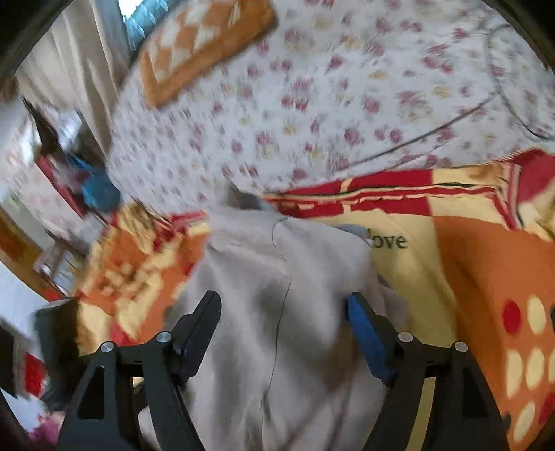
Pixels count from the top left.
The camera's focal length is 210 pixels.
Give me the range from the camera to the spot at pixel [195, 348].
[a] 44 mm [b] 226 mm [c] 76 mm [d] 131 mm
[c] 76 mm
How far is the spot at pixel [128, 319] from me, looking through this camera?
[a] 127 mm [b] 72 mm [c] 399 mm [d] 225 mm
[c] 399 mm
I need to know which is nearer the camera, the spot at pixel [267, 312] or the spot at pixel [177, 229].
[a] the spot at pixel [267, 312] [b] the spot at pixel [177, 229]
[a] the spot at pixel [267, 312]
The spot at pixel [394, 178] or the spot at pixel [302, 341]: which one is nearer the camera?
[a] the spot at pixel [302, 341] [b] the spot at pixel [394, 178]
[a] the spot at pixel [302, 341]
What's the distance between the spot at pixel [195, 348] and the spot at pixel [345, 143]?
[a] 110 mm [b] 188 mm [c] 318 mm
[c] 318 mm
Give me the range from the camera to the spot at pixel [345, 143].
[a] 1126 mm [b] 575 mm [c] 294 mm
[c] 294 mm
